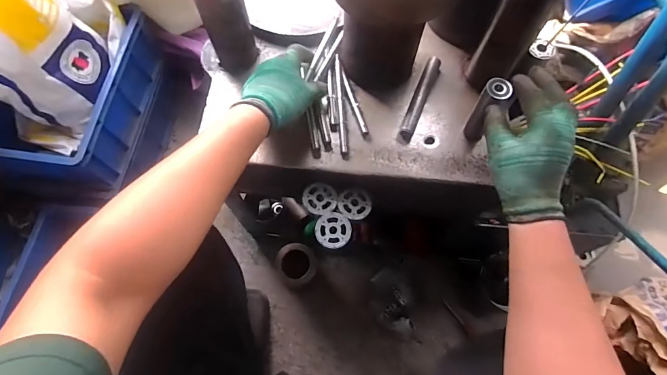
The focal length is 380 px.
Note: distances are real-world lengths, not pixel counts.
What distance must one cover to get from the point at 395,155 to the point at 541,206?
0.205 meters

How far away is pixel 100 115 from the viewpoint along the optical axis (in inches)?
30.19

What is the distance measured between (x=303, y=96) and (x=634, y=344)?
77.2 centimetres

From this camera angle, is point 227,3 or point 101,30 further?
point 101,30

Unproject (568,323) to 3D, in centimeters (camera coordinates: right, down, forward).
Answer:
(22.5, 13.0, 36.5)

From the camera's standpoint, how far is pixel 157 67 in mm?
938

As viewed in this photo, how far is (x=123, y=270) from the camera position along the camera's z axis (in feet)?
1.092

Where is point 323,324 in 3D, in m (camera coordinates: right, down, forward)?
(-0.022, 0.310, 0.864)

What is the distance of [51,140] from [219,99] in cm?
51.1

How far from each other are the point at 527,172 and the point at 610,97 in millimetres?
284

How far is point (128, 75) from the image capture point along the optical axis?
0.841m

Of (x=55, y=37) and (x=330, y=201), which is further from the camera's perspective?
(x=55, y=37)

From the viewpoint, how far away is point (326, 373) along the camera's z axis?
84.2cm

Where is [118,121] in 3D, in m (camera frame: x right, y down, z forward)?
(-0.465, -0.142, 0.824)

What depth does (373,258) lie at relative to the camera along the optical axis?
3.038 ft

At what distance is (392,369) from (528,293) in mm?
537

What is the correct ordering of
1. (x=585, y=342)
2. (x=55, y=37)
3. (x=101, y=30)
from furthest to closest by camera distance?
(x=101, y=30)
(x=55, y=37)
(x=585, y=342)

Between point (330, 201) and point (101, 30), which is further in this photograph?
point (101, 30)

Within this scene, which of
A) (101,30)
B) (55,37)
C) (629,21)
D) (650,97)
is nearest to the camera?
(650,97)

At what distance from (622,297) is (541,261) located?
51.6 cm

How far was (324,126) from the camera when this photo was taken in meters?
0.556

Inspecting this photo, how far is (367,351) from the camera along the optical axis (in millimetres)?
833

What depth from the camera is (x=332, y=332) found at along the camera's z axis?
0.854 meters
